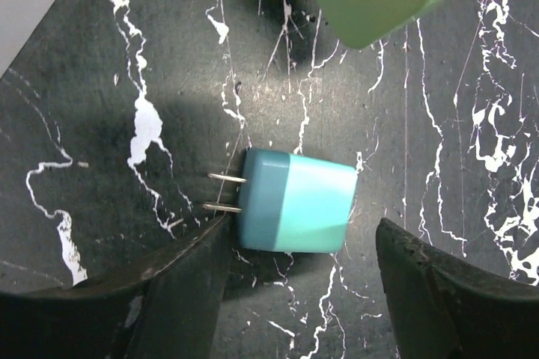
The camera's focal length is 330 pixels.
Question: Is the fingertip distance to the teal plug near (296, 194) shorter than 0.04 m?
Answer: yes

